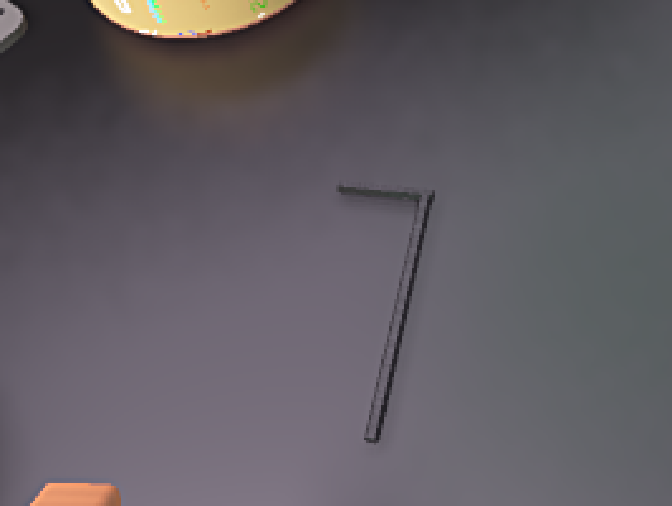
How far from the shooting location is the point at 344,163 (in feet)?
0.768

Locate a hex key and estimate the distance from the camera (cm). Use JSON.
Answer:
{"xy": [402, 292], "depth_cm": 20.6}

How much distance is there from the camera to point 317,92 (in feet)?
0.818

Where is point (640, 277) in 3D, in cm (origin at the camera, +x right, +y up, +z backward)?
(7.4, -0.6, -20.0)

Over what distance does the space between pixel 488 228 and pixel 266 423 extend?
0.242 ft

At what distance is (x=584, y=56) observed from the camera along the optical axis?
0.784ft

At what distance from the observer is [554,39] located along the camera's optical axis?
24.4 centimetres

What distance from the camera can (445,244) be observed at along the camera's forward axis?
21.4cm

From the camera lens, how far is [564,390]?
0.617ft

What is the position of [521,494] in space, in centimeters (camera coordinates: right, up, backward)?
(4.0, -5.2, -17.8)

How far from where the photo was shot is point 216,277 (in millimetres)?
222

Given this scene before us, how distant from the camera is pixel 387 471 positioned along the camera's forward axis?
186 millimetres
